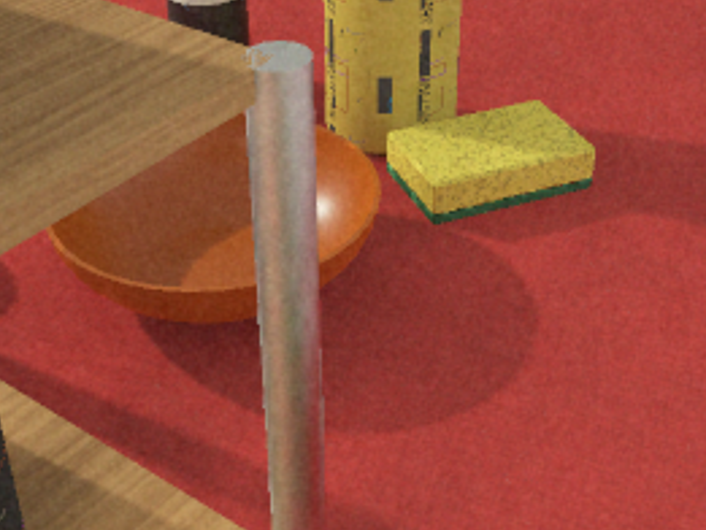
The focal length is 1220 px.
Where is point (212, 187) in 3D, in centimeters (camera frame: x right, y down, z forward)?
(-8.0, -4.4, 68.4)

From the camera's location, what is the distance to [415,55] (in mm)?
693

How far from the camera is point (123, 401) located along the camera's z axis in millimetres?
557

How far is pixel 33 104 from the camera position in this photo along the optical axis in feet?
1.052

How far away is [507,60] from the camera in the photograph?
2.757 ft

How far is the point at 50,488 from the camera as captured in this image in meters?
0.498

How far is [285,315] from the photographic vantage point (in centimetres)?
38.3

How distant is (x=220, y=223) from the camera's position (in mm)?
671

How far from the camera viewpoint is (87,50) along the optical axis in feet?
1.140

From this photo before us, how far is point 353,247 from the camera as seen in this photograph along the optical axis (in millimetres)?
579
